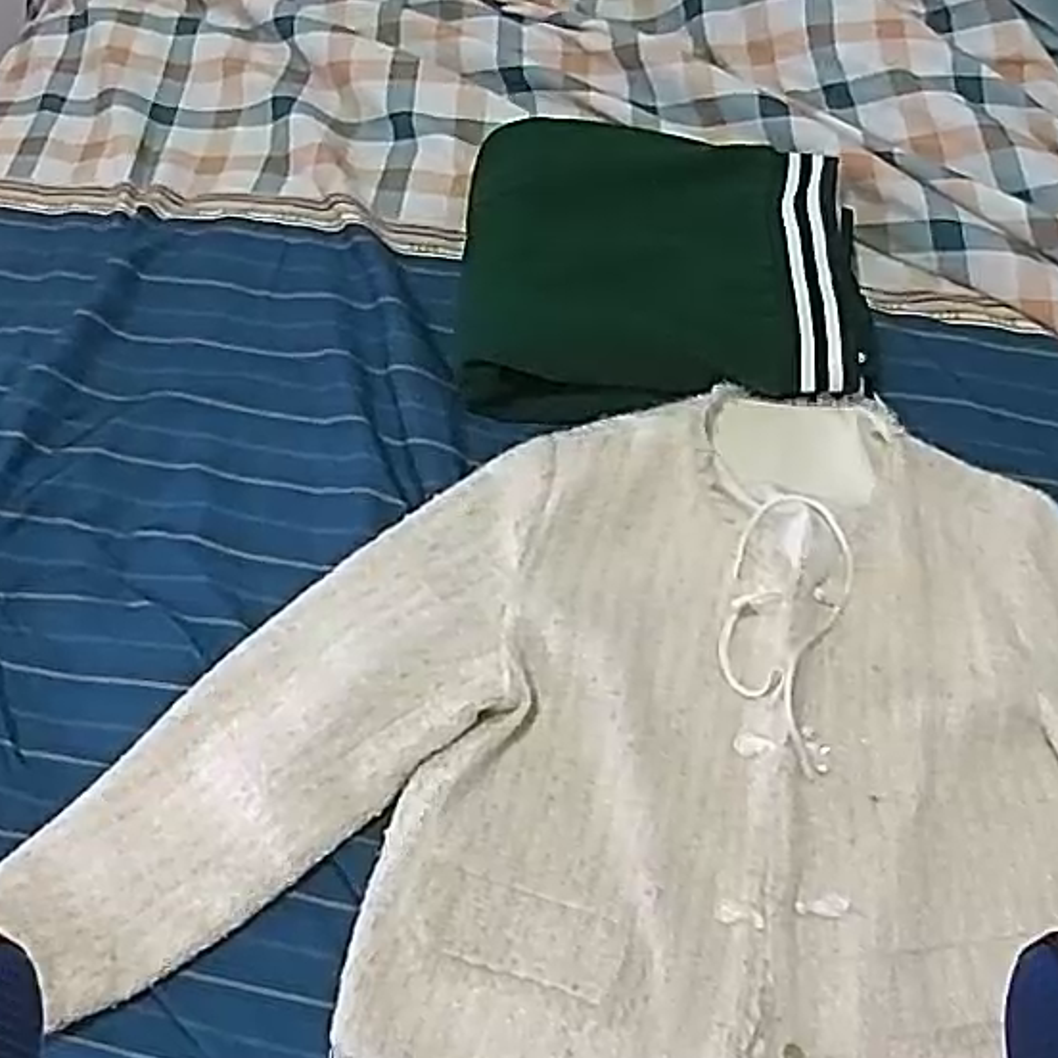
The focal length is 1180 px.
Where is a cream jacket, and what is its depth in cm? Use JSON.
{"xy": [702, 807], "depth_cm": 68.3}
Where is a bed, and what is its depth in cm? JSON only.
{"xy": [165, 443], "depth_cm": 83.8}
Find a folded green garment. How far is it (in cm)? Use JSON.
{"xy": [625, 280], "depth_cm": 81.6}
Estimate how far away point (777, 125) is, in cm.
95.4
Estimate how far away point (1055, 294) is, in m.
0.856
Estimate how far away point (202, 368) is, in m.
0.873
